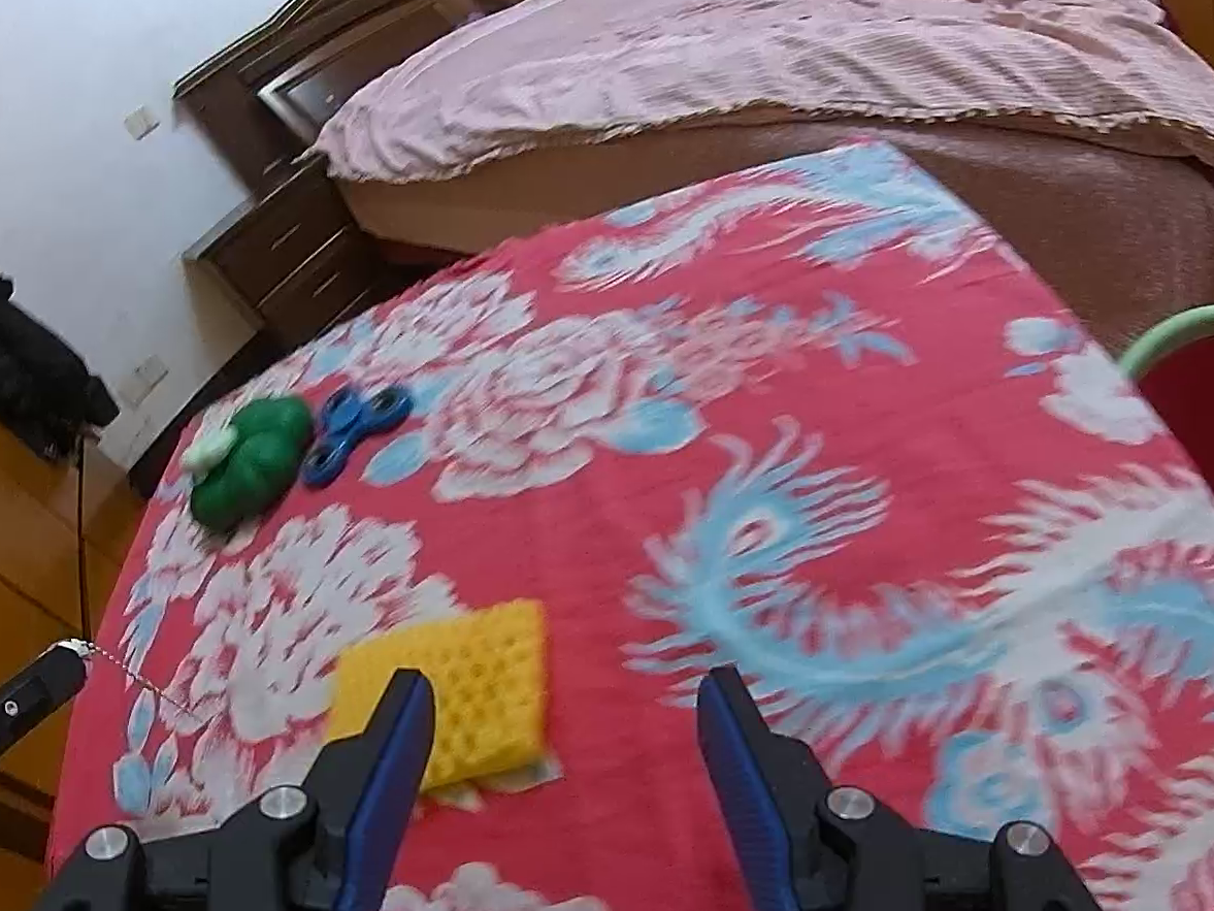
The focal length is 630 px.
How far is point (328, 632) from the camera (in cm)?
24.7
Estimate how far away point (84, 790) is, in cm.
26.0
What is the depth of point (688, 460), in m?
0.22
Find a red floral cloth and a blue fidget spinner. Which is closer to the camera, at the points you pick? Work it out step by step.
Red floral cloth: at (786, 422), depth ≈ 21.3 cm
Blue fidget spinner: at (351, 417), depth ≈ 32.1 cm
Compare the depths: 21.3 < 32.1
Answer: red floral cloth
